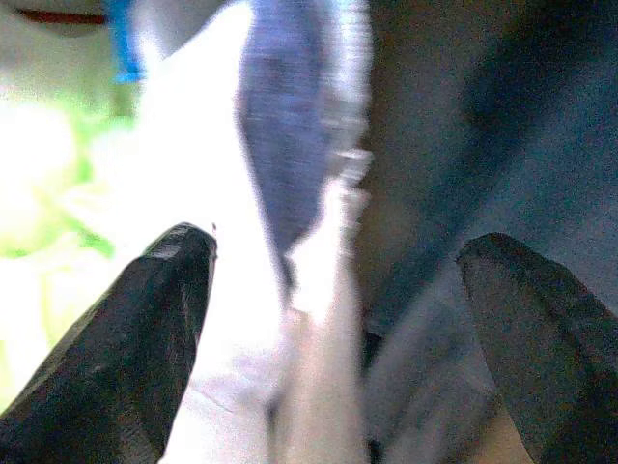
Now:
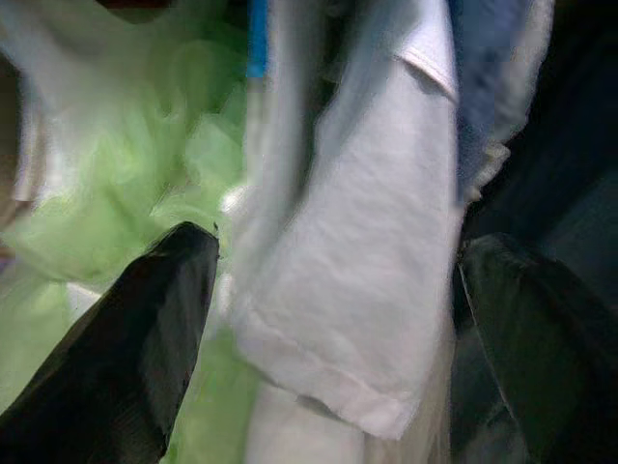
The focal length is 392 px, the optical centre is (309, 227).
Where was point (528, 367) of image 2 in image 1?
on the gripper
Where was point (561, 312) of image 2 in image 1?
on the gripper
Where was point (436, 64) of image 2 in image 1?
out of view
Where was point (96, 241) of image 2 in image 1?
out of view
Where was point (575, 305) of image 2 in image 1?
on the gripper
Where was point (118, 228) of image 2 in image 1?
out of view
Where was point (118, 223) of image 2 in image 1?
out of view
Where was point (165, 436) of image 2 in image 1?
on the gripper
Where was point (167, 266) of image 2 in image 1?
on the gripper
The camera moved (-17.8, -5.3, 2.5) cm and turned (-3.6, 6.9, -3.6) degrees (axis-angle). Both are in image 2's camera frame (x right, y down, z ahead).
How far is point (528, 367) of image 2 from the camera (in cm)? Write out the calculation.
In image 1: it moves with the camera, so can't triangulate
Depth ≈ 7.5 cm
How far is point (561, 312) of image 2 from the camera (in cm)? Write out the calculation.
In image 1: it moves with the camera, so can't triangulate
Depth ≈ 6.6 cm
